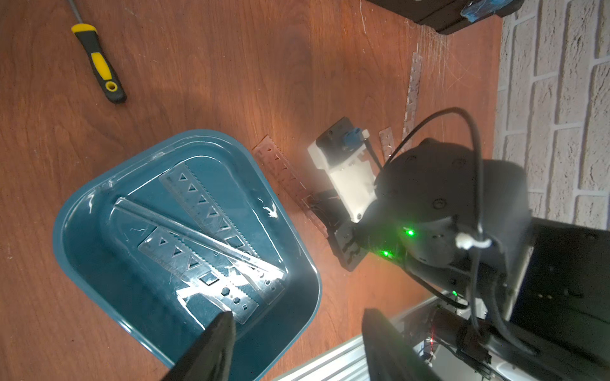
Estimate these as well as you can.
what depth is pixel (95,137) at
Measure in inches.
approx. 8.1 in
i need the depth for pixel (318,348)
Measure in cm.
approx. 36.0 cm
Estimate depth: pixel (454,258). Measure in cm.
approx. 14.6 cm
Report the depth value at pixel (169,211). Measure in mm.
approx. 236 mm
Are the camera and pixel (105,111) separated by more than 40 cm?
no
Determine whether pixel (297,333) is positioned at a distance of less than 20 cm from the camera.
no
